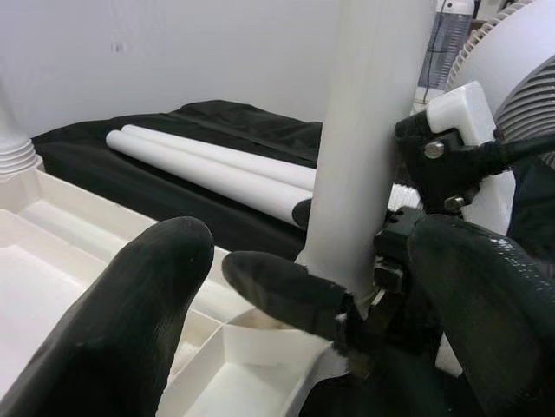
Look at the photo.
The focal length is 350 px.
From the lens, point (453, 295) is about 7.9 cm away.
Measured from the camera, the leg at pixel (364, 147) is 17.9 cm away.
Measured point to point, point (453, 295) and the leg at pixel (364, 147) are 11.1 cm apart.
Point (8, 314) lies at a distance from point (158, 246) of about 22.3 cm.
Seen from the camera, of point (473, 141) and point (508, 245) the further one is point (473, 141).
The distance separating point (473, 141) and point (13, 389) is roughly 16.0 cm.
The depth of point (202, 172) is 39.8 cm.
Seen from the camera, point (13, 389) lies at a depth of 5.5 cm.
